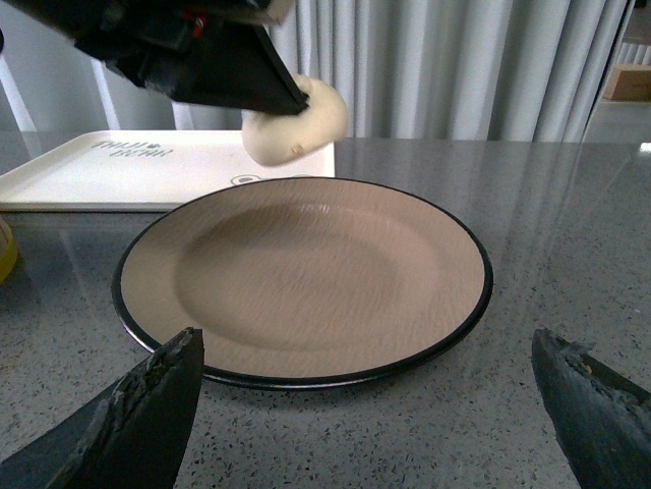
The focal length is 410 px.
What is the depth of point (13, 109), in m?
0.66
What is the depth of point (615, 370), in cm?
23.1
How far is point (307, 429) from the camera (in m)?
0.20
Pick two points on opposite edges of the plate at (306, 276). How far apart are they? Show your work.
True size ≈ 20.5 cm
Opposite edges: (112, 289), (492, 276)
Size in the image = √((492 − 112)² + (289 − 276)²) = 380 px
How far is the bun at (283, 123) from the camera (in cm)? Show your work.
True size ≈ 7.0 cm
Opposite edges: (243, 142), (341, 96)
Size in the image = √((341 − 243)² + (142 − 96)²) = 108 px
Depth = focal length × true size / size in the image = 410 × 7.0 / 108 = 26.6 cm
